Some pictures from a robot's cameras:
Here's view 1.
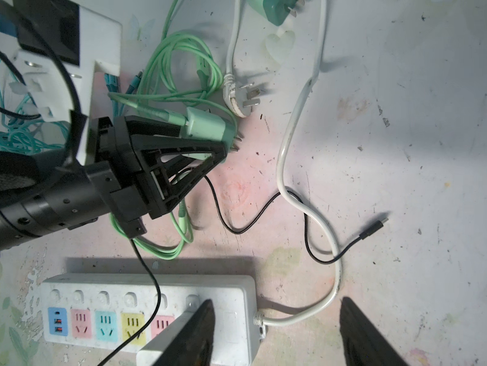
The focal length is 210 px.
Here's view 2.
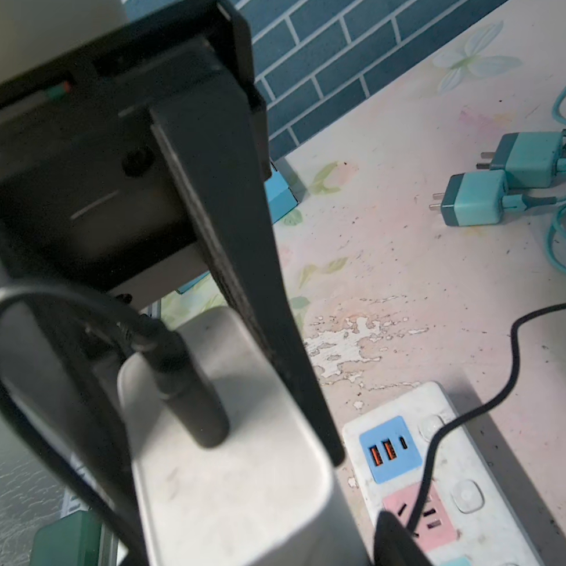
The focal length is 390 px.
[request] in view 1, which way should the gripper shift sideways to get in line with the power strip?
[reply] left
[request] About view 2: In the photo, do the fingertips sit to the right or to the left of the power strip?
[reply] left
